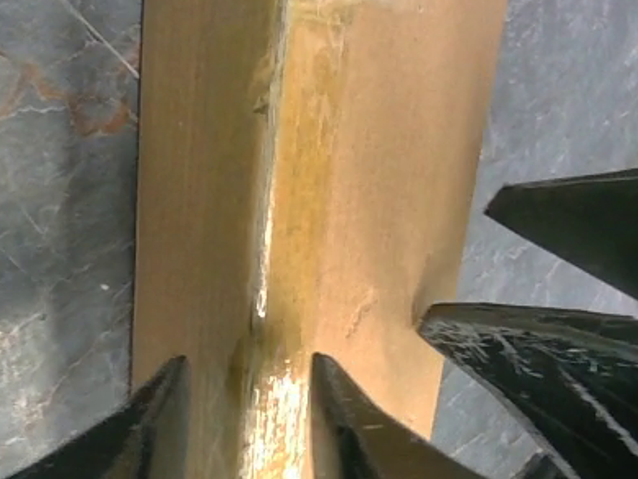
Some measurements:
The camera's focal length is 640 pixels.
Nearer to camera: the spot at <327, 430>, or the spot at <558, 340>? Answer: It looks like the spot at <327, 430> is nearer.
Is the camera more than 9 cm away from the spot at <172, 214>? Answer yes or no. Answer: yes
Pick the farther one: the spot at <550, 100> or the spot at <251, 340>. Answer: The spot at <550, 100> is farther.
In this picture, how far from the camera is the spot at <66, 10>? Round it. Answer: Maybe 15 cm.
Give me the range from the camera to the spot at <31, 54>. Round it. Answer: Looks like 15 cm.
